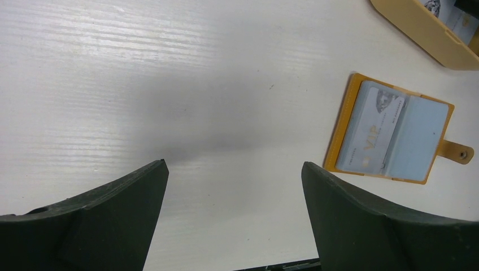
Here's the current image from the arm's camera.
Question: If something struck the pale VIP credit card seen at (373, 123) on its left as seen in the photo, would the pale VIP credit card seen at (373, 123) move toward the middle or the edge of the frame?
Answer: The edge.

Question: If this photo were placed immediately to the left of another photo, would the card holder seen at (388, 142) be closer to the join than to this photo's outer edge?
Answer: Yes.

